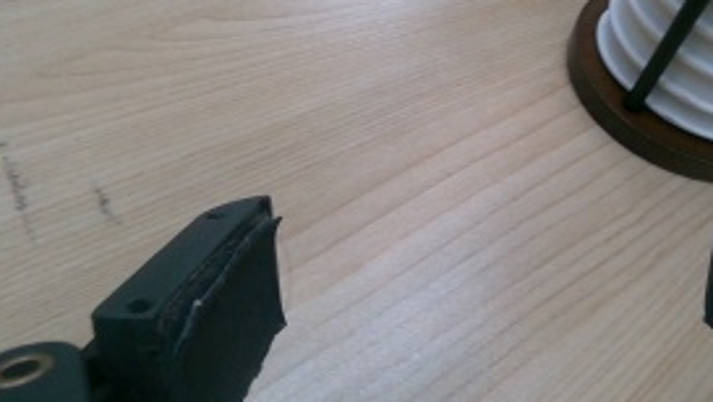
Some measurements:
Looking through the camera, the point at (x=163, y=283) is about 74 millimetres away.
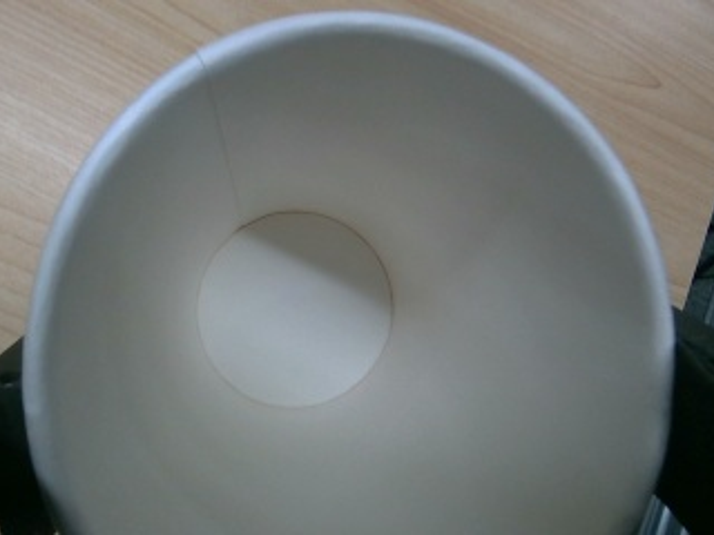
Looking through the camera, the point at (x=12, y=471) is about 57 millimetres away.
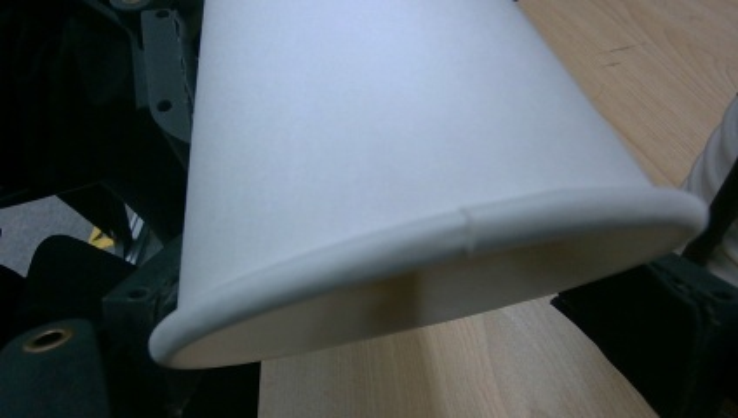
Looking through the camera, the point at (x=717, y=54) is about 295 millimetres away.
